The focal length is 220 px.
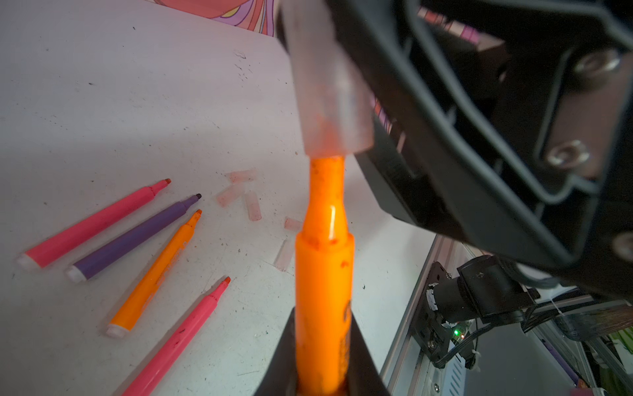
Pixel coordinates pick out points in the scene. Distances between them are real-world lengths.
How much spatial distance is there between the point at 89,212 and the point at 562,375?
959 millimetres

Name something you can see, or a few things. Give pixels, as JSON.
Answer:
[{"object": "orange pen", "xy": [323, 271]}]

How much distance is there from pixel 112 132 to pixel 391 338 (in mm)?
438

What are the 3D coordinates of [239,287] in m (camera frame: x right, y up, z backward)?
(-0.088, -0.096, -0.244)

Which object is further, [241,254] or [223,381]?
[241,254]

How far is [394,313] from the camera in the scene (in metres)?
0.352

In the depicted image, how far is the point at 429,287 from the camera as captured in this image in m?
0.414

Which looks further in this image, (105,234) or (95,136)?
(95,136)

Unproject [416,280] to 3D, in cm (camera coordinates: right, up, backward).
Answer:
(18.8, -15.5, -42.7)

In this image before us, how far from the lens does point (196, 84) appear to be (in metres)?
0.372

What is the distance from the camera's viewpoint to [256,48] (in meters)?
0.563

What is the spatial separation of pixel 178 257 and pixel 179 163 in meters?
0.116

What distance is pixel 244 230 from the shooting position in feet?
0.923

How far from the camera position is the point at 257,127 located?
403mm

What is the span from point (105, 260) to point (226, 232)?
0.106 m

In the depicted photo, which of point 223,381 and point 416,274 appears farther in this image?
point 416,274

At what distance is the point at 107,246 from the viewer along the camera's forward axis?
0.190 meters

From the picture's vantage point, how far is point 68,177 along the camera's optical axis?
0.210 m
